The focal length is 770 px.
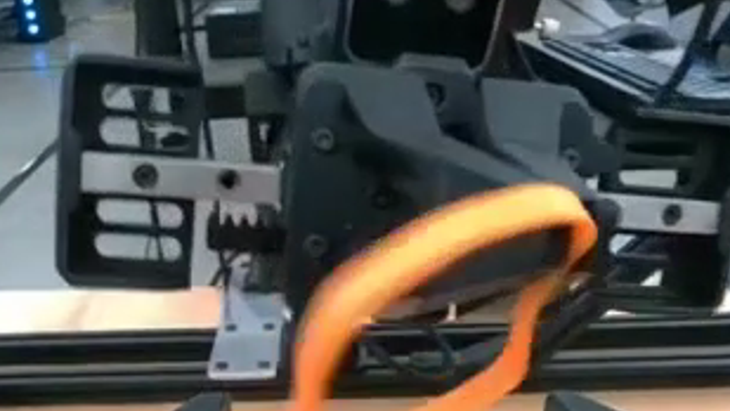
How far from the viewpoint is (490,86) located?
0.633 feet

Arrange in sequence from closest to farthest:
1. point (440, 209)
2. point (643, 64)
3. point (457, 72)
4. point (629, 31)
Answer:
point (440, 209), point (457, 72), point (643, 64), point (629, 31)

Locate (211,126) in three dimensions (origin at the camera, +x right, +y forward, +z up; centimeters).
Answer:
(-4.2, 21.1, 2.1)

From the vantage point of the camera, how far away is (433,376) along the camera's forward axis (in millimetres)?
512

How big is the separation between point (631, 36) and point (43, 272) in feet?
6.863

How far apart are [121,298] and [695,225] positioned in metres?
0.558

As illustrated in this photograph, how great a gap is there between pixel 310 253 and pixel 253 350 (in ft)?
1.294

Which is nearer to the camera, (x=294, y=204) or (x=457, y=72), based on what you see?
(x=294, y=204)

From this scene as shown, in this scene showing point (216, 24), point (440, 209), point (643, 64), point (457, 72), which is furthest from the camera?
point (643, 64)

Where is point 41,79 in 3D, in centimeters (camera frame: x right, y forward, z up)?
(-214.3, 503.1, 83.0)

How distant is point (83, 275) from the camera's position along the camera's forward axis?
0.181 m

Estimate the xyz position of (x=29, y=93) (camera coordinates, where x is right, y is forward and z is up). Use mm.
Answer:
(-2135, 4821, 708)

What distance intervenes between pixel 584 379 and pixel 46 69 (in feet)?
17.447

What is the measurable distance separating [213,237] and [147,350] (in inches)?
16.35

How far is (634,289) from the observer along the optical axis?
212 mm

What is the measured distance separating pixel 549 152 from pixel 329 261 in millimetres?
56

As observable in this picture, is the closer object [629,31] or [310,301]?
[310,301]

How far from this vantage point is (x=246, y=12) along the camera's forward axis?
856 millimetres

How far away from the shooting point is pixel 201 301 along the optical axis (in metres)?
0.667

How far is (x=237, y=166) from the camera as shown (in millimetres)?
191

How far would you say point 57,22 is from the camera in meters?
5.697

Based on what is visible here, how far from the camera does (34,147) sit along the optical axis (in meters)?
3.849

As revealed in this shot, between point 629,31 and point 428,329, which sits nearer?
point 428,329
